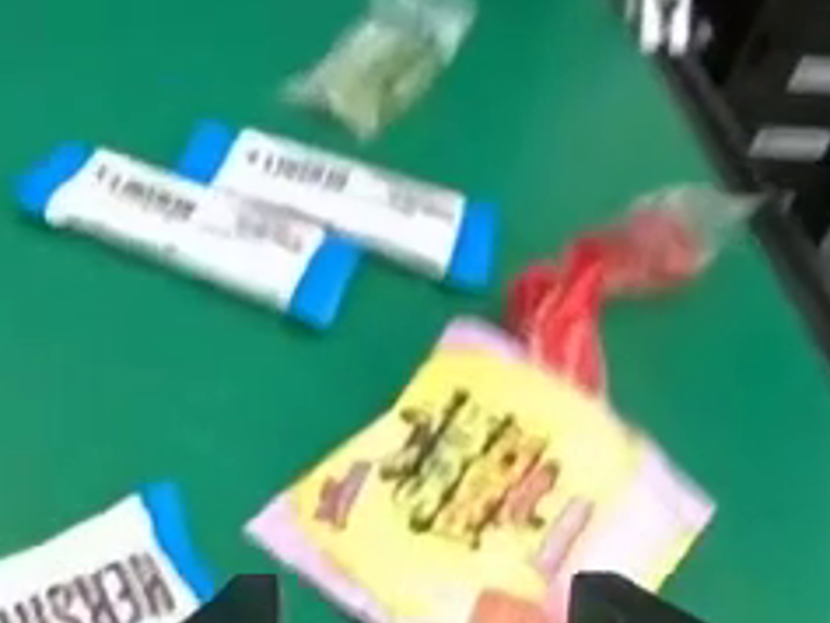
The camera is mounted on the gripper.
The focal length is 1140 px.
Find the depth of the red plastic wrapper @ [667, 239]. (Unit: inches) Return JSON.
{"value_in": 12.9}
